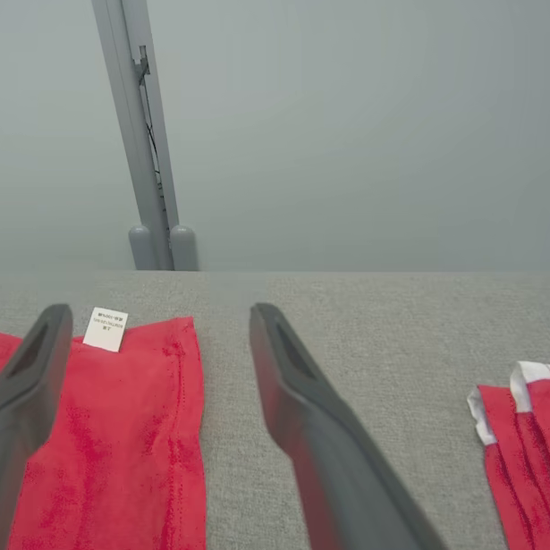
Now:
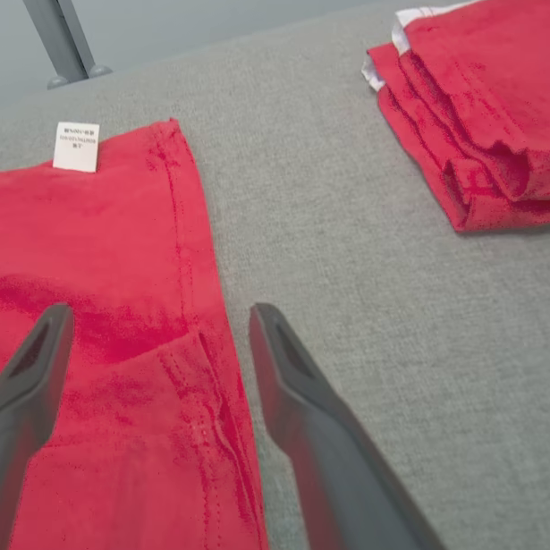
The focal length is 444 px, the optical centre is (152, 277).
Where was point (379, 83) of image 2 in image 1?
[488, 436]
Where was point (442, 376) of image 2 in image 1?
out of view
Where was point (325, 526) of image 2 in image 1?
on the gripper
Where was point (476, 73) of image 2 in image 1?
out of view
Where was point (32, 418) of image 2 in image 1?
on the gripper
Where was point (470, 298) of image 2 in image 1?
out of view
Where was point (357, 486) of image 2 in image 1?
on the gripper
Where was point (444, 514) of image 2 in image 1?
out of view
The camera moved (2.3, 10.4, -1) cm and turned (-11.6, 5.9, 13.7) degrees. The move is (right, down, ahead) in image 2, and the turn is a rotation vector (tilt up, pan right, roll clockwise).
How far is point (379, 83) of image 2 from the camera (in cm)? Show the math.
Match in image 1: (488, 436)
Lens distortion: too large to triangulate
Estimated depth ≈ 25.0 cm
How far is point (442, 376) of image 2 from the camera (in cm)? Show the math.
Match in image 1: out of view, so can't triangulate
Estimated depth ≈ 15.2 cm
